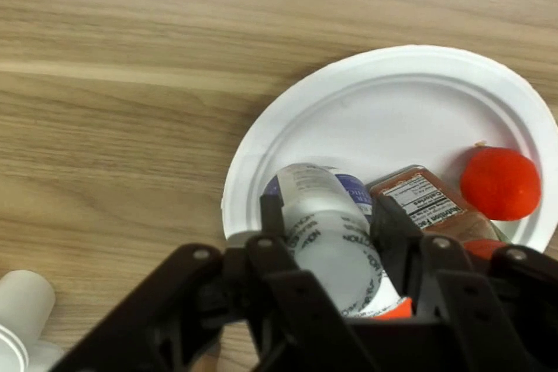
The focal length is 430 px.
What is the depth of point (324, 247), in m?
0.154
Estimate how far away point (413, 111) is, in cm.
27.1
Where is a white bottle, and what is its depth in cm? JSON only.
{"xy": [333, 257], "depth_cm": 15.5}
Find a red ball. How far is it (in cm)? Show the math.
Location: (500, 183)
Edge pixels: (497, 220), (504, 147)
Size in the image = √((504 − 497)² + (220 − 147)²) = 73 px
Real size ≈ 4.4 cm
Distance from the camera = focal length × real size / size in the image = 430 × 4.4 / 73 = 25.9 cm
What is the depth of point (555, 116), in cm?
27.2
